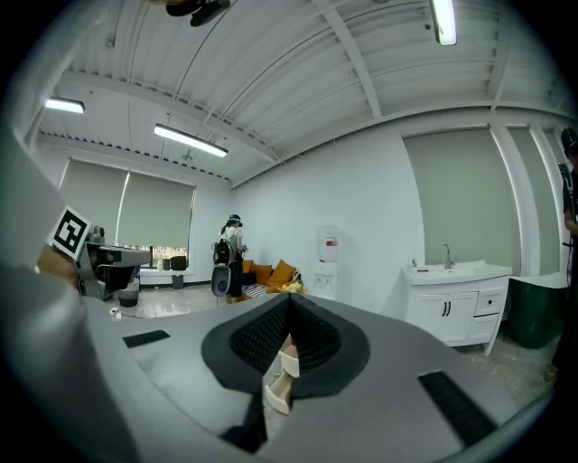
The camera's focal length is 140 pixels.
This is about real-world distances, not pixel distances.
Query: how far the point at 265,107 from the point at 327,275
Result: 2.36 m
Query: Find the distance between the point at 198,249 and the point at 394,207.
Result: 4.12 m
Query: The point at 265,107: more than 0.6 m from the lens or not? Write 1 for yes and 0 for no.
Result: 1
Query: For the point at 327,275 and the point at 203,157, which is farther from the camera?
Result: the point at 203,157
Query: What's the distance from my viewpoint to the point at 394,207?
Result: 1.39 m
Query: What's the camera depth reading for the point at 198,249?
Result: 3.17 m
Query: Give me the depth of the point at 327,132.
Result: 1.89 m
